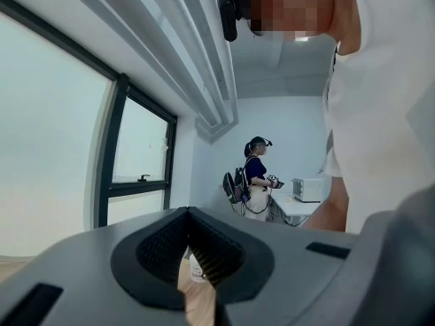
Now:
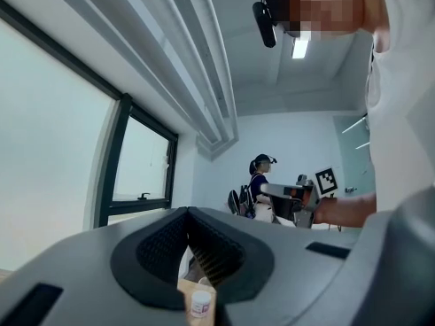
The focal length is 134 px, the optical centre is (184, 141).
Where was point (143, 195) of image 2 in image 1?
[143, 177]
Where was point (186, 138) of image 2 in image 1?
[185, 120]
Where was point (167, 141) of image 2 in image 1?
[165, 123]
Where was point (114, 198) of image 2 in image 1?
[114, 180]
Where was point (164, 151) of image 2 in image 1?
[163, 132]
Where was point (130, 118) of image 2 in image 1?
[128, 99]
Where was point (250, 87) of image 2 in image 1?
[251, 69]
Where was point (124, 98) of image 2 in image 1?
[121, 78]
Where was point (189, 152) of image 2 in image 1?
[188, 134]
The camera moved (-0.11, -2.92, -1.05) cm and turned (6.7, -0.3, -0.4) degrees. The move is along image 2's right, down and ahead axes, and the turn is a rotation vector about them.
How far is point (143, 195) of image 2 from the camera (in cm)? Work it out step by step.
Match in image 1: (143, 177)
Lens distortion: small
Corrected for the turn = (143, 177) rotated by (-6.7, 0.3, 0.4) degrees = (142, 194)
Parallax in x = 142 − 143 = -1 px, too small to triangulate
Estimated depth ≈ 125.0 cm
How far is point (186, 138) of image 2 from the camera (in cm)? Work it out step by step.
Match in image 1: (185, 120)
Lens distortion: small
Corrected for the turn = (185, 120) rotated by (-6.7, 0.3, 0.4) degrees = (186, 136)
Parallax in y = 136 − 138 = -2 px, too small to triangulate
Estimated depth ≈ 174.7 cm
